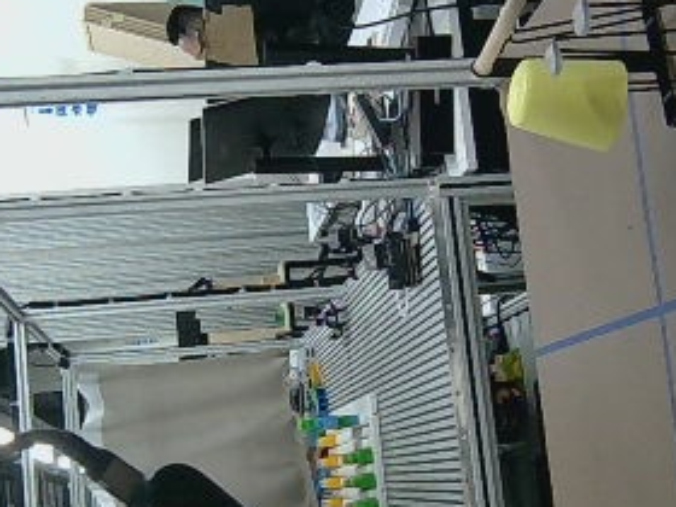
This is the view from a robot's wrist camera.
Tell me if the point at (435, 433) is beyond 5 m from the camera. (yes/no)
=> No.
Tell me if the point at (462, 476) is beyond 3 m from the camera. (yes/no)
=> No.
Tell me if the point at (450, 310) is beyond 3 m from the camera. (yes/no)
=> No.
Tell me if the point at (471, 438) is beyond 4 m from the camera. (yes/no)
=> No.
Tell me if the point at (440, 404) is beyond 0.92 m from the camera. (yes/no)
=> Yes.
